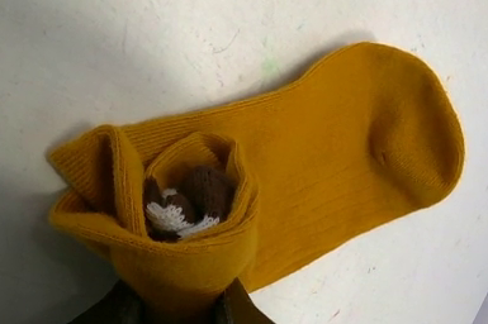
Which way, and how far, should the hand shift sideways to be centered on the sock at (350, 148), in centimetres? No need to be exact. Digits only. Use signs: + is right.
+6
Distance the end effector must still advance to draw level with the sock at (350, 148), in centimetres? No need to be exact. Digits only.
7
